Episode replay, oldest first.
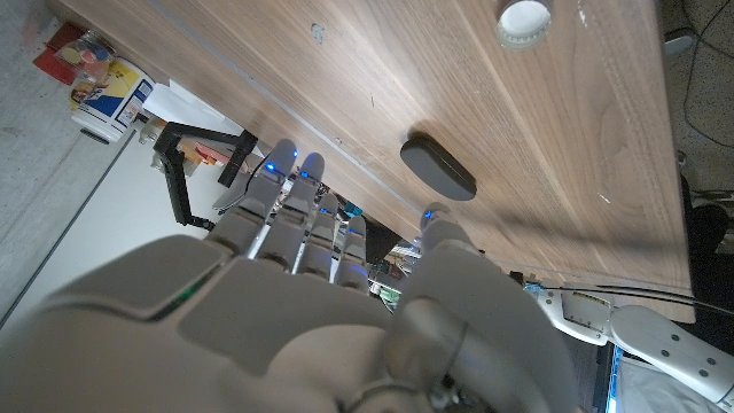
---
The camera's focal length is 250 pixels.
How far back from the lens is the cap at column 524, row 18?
20.2 cm.
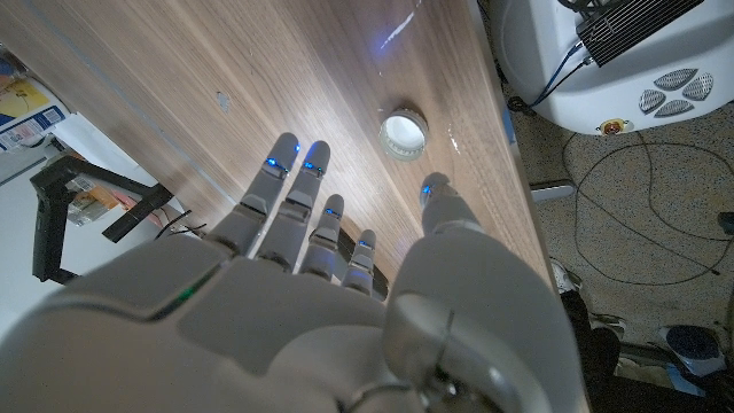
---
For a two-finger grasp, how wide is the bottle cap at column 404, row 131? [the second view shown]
3.7 cm.
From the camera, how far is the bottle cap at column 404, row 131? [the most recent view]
19.6 cm.
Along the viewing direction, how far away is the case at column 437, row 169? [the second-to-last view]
40.6 cm.
